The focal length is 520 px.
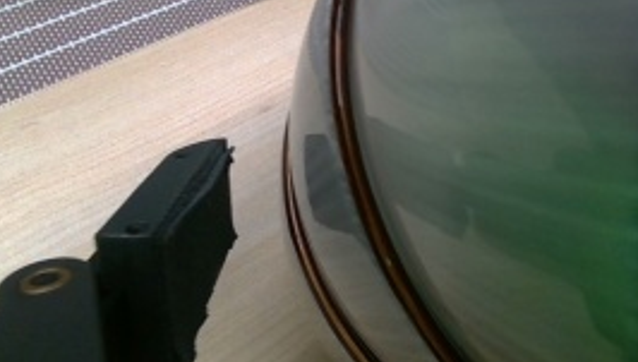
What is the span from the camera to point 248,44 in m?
0.194

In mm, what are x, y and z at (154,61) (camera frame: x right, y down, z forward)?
(-58, -43, 185)

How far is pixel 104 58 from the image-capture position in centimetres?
18.3

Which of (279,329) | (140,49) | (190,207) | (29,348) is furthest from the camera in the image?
(140,49)

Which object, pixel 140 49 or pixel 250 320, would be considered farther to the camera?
pixel 140 49

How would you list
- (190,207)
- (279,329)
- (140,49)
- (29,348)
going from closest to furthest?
1. (29,348)
2. (190,207)
3. (279,329)
4. (140,49)

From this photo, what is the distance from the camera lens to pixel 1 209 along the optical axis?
156 mm

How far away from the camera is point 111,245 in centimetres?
7.6

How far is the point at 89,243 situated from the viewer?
15.5 cm

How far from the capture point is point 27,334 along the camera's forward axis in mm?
63

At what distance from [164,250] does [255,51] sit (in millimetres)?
130

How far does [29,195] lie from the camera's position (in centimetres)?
15.9

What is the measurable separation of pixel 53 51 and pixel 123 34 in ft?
0.078

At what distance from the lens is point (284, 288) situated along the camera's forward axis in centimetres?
15.7

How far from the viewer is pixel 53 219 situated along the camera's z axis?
157mm

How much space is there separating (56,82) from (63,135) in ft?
0.069

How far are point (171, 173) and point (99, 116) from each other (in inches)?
3.68

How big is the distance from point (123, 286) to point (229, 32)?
5.42 inches

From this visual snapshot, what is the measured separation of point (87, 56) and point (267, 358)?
0.391 ft

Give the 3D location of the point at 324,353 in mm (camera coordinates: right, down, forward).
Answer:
(2, 49, 150)

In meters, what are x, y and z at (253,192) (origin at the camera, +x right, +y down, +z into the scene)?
(-0.021, 0.004, 0.169)

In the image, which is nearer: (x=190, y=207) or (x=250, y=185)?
(x=190, y=207)
